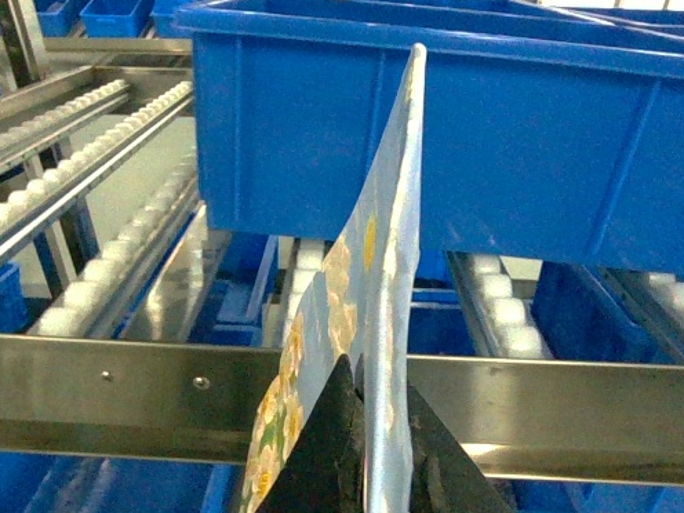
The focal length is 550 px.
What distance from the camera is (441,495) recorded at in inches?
2.71

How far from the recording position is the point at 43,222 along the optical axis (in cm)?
60.7

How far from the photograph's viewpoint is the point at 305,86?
1.325ft

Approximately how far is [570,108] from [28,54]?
931 millimetres

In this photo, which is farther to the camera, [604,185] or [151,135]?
[151,135]

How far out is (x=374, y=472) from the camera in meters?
0.068

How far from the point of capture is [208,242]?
0.488 m

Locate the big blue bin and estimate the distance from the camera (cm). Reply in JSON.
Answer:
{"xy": [527, 135], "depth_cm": 41.7}

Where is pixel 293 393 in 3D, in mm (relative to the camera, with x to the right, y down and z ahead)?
(-15, 44, 177)

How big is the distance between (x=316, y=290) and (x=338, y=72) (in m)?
0.274

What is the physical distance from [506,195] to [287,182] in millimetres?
174

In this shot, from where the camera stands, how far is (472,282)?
471mm

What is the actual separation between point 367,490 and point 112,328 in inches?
15.61

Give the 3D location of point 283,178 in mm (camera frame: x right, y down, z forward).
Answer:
(-46, -62, 441)

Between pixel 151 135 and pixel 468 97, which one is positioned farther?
pixel 151 135

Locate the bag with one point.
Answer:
(384, 258)

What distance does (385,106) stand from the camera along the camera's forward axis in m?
0.406

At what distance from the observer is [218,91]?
409 millimetres

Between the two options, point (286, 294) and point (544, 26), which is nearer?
point (286, 294)

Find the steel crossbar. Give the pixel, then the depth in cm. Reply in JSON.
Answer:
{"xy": [73, 389], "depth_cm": 34.1}
